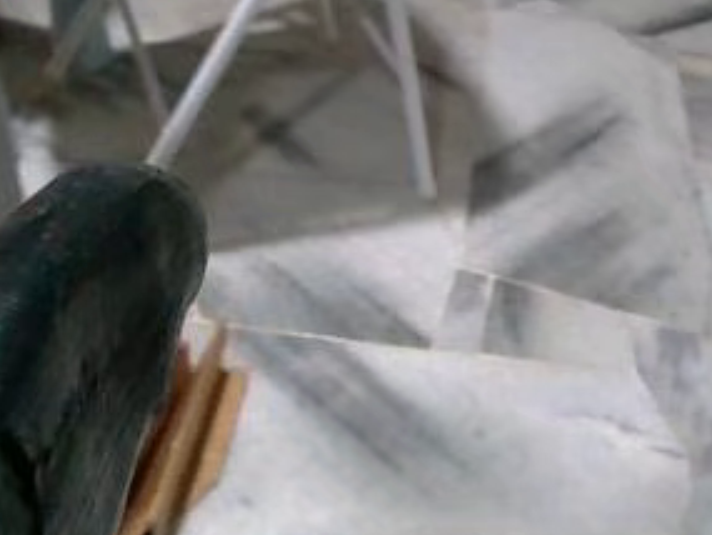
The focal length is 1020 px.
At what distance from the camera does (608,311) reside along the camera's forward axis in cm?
114.4

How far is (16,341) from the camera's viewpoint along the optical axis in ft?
0.23

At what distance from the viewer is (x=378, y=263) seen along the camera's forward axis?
1.18 meters

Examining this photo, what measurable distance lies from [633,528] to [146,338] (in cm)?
93.3

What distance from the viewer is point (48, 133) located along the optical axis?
4.362 ft

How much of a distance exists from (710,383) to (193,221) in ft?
3.46

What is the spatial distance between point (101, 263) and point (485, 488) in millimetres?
929

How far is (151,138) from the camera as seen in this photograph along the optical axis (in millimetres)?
1336

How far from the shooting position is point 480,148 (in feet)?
4.43

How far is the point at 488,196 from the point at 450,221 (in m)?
0.07

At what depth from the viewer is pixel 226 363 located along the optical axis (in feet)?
3.52

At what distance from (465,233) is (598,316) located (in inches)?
7.54

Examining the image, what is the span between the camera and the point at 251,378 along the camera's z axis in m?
1.06

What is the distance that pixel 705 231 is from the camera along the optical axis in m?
1.25

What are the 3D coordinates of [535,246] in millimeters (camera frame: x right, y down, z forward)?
(216, -26, 1214)

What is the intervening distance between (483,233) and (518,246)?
46 millimetres

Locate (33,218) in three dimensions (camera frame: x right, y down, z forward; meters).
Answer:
(-0.026, -0.004, 0.086)

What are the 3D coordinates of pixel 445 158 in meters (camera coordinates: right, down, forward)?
(0.119, -0.144, 1.333)
